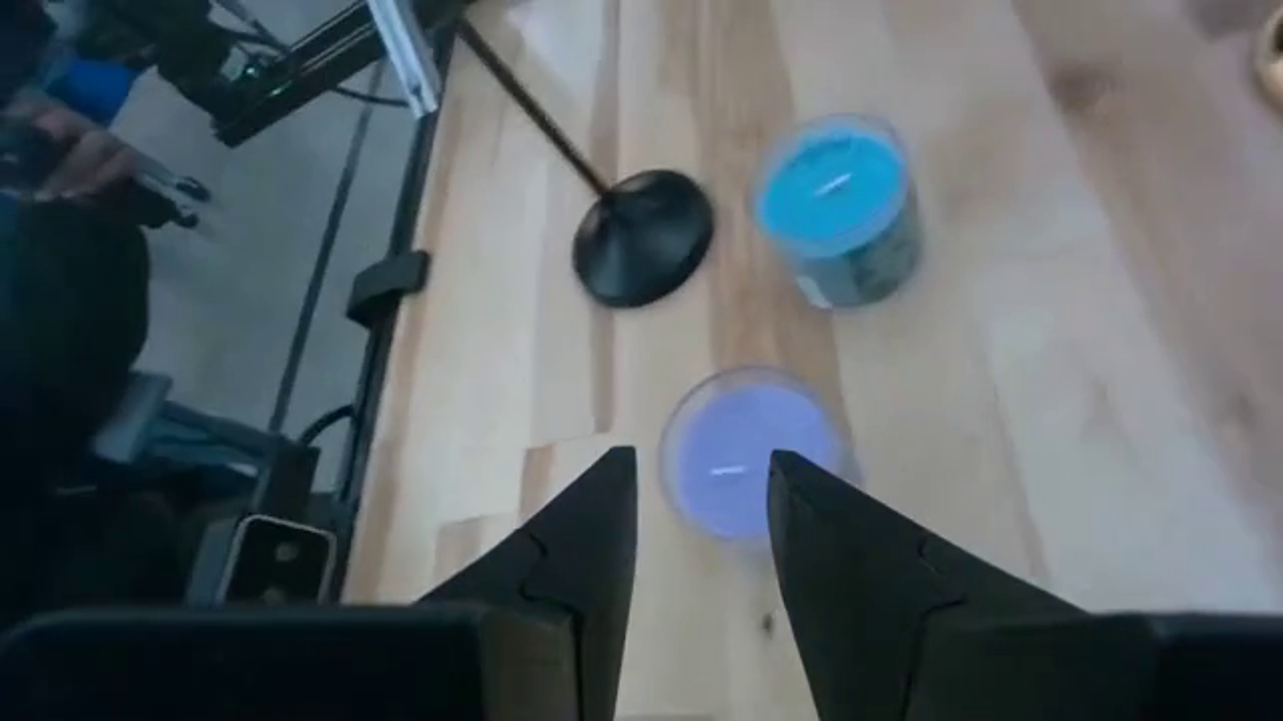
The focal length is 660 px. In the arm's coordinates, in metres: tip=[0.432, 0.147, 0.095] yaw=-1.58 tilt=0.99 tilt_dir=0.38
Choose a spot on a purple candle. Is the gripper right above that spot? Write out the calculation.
Purple candle: pixel (750, 413)
Going straight down, the gripper lands at: (859, 586)
Offset right in the image ≈ -0.015 m
Offset up in the image ≈ 0.044 m
Image right, in the arm's axes = (cos(yaw), sin(yaw)) = (cos(-1.58), sin(-1.58)) = (-0.009, -1.000)
Image up, in the arm's axes = (-sin(yaw), cos(yaw)) = (1.000, -0.009)
Move = offset right * image right + offset up * image up = -0.015 * (-0.009, -1.000) + 0.044 * (1.000, -0.009) = (0.044, 0.015) m
Target = tip + move = (0.432, 0.147) + (0.044, 0.015) = (0.476, 0.162) m
Distance to move = sqrt(0.044^2 + 0.015^2) = 0.046 m
Lined up (within 0.02 m)? 0.046 >= 0.02, so no
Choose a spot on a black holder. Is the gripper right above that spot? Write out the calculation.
Black holder: pixel (644, 237)
Going straight down, the gripper lands at: (859, 586)
Offset right in the image ≈ -0.060 m
Offset up in the image ≈ 0.140 m
Image right, in the arm's axes = (cos(yaw), sin(yaw)) = (cos(-1.58), sin(-1.58)) = (-0.009, -1.000)
Image up, in the arm's axes = (-sin(yaw), cos(yaw)) = (1.000, -0.009)
Move = offset right * image right + offset up * image up = -0.060 * (-0.009, -1.000) + 0.140 * (1.000, -0.009) = (0.141, 0.059) m
Target = tip + move = (0.432, 0.147) + (0.141, 0.059) = (0.573, 0.206) m
Distance to move = sqrt(0.141^2 + 0.059^2) = 0.153 m
Lined up (within 0.02 m)? 0.153 >= 0.02, so no
